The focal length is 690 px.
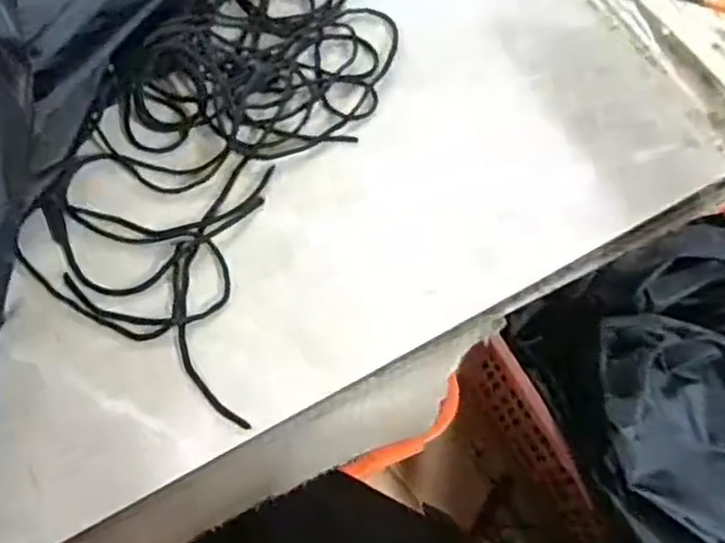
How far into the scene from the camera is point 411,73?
510 mm

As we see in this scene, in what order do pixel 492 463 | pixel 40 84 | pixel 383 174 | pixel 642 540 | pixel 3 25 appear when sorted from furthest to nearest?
pixel 492 463 → pixel 642 540 → pixel 383 174 → pixel 40 84 → pixel 3 25

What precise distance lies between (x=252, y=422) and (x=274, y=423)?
1.3 centimetres

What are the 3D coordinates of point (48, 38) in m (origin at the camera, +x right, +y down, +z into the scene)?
(-0.197, -0.145, 0.412)

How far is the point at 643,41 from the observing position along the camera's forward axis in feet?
1.751

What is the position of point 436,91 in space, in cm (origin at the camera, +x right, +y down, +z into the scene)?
(5.0, -12.8, 50.4)

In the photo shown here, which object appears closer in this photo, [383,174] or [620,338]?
[383,174]

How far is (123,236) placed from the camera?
43.0 cm

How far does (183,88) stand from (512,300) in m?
0.269

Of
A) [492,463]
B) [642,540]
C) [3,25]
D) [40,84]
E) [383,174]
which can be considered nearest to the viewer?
[3,25]

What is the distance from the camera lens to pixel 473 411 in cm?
108.0

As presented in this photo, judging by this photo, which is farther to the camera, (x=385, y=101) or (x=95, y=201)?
(x=385, y=101)

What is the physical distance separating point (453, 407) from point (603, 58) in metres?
0.455

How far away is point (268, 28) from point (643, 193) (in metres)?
0.285

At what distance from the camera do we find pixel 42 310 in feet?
1.331

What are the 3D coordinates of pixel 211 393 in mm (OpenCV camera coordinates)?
(-91, 73, 398)

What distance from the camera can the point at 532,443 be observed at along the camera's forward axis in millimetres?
986

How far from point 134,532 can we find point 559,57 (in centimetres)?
45.1

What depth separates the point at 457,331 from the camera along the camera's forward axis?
1.450 ft

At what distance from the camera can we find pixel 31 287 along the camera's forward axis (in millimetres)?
410

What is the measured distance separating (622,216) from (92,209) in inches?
13.72

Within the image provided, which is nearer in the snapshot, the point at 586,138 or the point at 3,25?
the point at 3,25

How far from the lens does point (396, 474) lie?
3.534 feet
